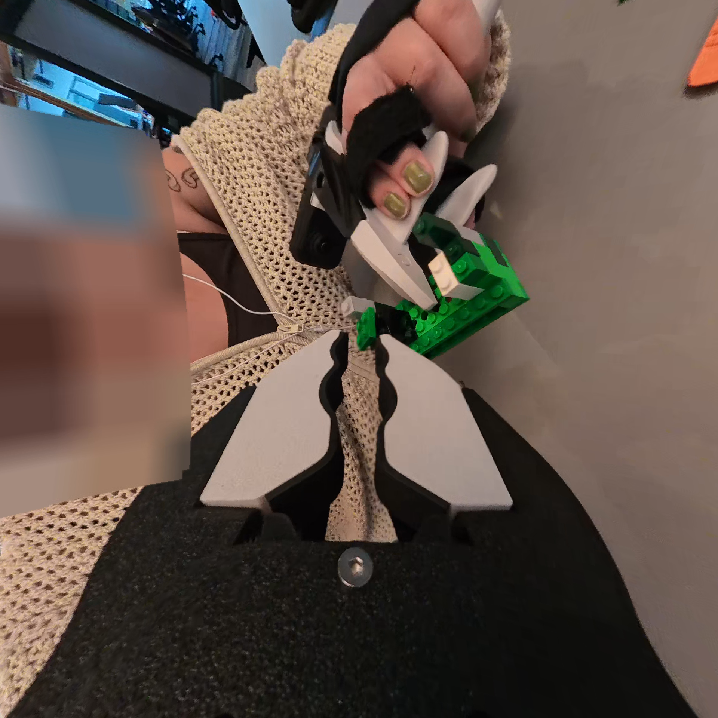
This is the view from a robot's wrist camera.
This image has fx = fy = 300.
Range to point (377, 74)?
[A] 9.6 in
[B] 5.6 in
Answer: B
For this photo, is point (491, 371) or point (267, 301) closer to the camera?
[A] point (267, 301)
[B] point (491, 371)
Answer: B
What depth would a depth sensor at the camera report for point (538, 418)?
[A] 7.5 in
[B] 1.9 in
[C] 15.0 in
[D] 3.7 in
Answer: A
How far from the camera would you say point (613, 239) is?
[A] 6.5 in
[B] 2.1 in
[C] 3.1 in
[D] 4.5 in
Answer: A
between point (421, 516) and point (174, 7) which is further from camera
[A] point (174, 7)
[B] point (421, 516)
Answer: A
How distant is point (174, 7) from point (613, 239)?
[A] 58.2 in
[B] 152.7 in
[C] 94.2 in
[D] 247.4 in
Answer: D
